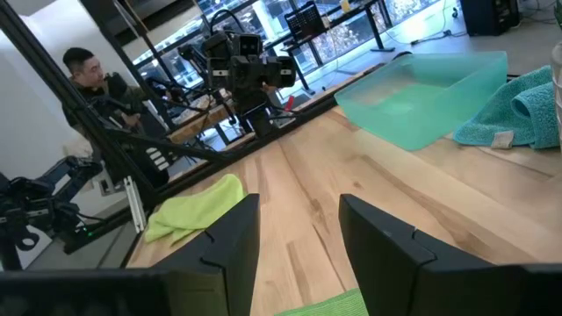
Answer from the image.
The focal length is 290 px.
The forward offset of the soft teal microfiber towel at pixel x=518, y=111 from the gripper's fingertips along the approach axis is 25.0 centimetres.
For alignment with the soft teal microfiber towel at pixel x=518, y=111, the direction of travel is right.
